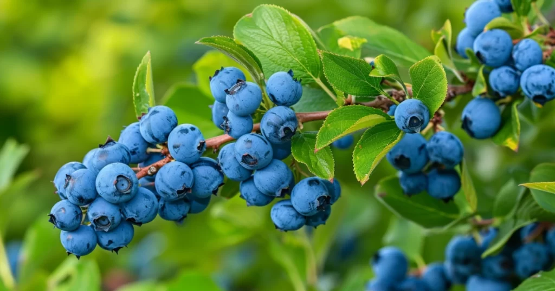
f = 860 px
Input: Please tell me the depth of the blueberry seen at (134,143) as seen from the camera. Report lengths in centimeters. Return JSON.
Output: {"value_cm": 28.9}
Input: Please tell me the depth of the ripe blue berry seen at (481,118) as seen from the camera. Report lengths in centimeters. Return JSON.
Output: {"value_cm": 31.3}
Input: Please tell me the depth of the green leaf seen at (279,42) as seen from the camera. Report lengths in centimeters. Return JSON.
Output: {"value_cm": 29.9}
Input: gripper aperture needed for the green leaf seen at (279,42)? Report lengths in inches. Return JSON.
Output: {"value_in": 0.8}
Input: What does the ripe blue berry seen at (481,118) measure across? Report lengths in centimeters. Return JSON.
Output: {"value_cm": 1.4}
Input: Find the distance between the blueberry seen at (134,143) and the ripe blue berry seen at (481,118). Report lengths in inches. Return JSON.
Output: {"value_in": 4.9}
